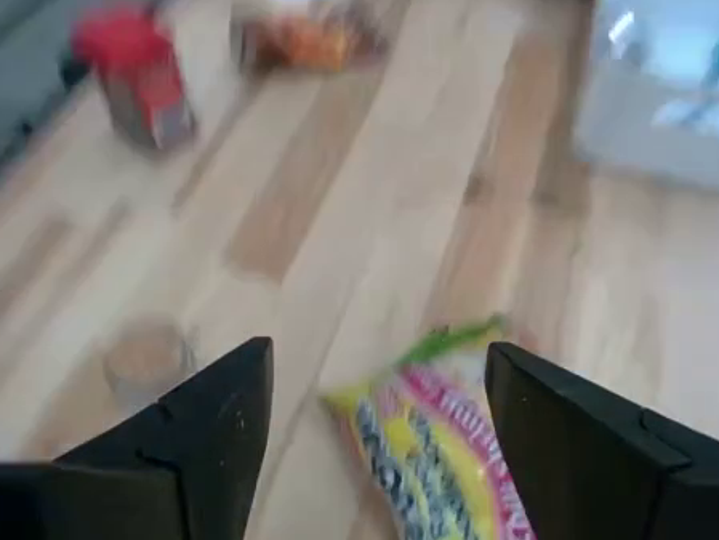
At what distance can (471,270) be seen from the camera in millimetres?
329

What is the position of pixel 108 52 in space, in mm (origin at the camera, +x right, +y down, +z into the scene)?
(-157, -136, 318)

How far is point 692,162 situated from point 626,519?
0.349m

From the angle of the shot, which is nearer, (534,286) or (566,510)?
(566,510)

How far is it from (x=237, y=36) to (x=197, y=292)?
0.760 ft

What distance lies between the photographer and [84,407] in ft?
0.914

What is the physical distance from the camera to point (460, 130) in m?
0.397

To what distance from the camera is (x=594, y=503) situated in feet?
0.233

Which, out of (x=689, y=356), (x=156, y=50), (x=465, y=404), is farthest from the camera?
(x=156, y=50)

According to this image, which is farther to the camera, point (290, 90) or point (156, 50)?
point (290, 90)

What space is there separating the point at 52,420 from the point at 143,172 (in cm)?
18.3

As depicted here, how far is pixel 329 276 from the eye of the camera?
32.7 cm

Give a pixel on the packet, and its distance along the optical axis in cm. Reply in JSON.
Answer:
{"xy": [437, 449], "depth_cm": 23.1}

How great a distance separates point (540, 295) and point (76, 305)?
284 mm

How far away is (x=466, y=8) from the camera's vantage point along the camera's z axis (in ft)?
1.585

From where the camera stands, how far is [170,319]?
12.16 inches

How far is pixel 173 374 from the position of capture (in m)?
0.239

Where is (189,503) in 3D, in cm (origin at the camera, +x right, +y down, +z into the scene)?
(-2.0, 2.8, 6.0)
